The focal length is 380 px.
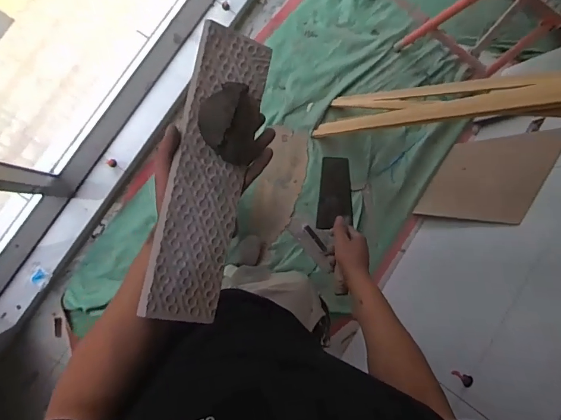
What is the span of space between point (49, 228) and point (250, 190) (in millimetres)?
822

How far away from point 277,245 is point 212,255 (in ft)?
4.107

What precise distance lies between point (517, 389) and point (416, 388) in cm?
95.2

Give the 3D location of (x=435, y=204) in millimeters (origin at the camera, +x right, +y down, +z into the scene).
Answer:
(715, -26, 1769)

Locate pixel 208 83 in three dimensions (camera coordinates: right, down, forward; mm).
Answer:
(-95, -168, 510)

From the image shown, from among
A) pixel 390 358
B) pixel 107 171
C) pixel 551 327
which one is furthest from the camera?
pixel 107 171

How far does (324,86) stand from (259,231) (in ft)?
2.382

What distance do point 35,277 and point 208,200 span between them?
1.327 m

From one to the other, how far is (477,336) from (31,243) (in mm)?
1702

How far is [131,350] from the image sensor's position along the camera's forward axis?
482mm

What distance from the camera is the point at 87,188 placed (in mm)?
1545

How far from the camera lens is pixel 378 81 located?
182.1 cm

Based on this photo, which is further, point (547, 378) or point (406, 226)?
point (406, 226)

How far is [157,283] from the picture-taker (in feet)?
1.575

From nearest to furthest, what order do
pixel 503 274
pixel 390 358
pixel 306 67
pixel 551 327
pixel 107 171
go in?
pixel 390 358, pixel 551 327, pixel 503 274, pixel 107 171, pixel 306 67

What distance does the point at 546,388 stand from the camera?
1.195 meters

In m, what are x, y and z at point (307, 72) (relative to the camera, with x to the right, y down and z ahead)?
(0.122, -0.621, 1.736)

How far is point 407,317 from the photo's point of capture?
1.636 meters

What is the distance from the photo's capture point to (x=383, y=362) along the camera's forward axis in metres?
0.636

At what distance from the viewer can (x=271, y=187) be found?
1748mm

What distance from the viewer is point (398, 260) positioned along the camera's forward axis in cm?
186.8

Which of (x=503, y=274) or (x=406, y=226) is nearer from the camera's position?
(x=503, y=274)

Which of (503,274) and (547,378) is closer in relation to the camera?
(547,378)
